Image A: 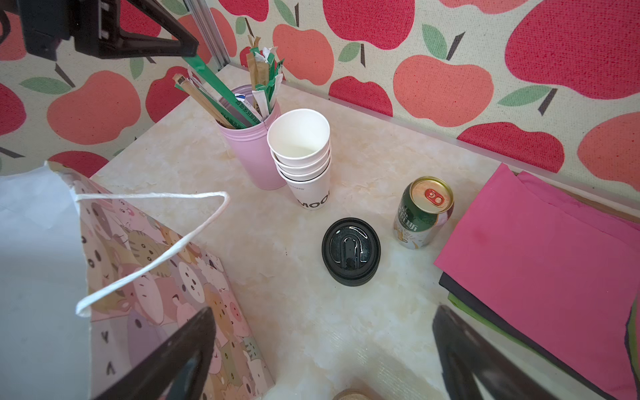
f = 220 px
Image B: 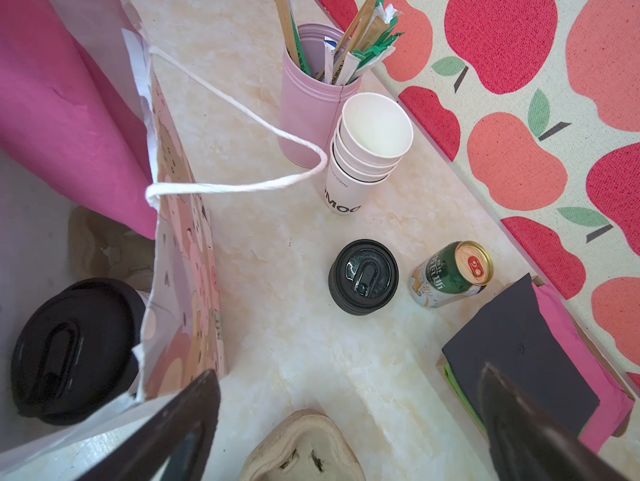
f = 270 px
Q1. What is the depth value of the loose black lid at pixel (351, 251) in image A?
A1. Estimated at 32.5 cm.

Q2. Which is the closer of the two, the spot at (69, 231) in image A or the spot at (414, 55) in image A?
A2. The spot at (69, 231) in image A.

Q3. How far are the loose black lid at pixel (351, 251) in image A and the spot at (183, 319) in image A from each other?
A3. They're about 20.9 cm apart.

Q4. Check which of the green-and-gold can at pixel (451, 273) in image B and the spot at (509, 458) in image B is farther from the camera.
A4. The green-and-gold can at pixel (451, 273) in image B is deeper.

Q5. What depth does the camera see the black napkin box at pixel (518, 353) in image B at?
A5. Estimated at 34.9 cm.

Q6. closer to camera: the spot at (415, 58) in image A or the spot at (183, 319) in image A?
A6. I'd say the spot at (183, 319) in image A.

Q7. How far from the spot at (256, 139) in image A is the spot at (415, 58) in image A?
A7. It comes to 33.9 cm.

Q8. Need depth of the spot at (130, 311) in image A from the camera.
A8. Estimated at 14.2 cm.

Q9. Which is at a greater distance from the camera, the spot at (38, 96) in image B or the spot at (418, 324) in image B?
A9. The spot at (418, 324) in image B is more distant.

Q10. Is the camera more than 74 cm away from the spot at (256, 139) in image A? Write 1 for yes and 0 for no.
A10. 0

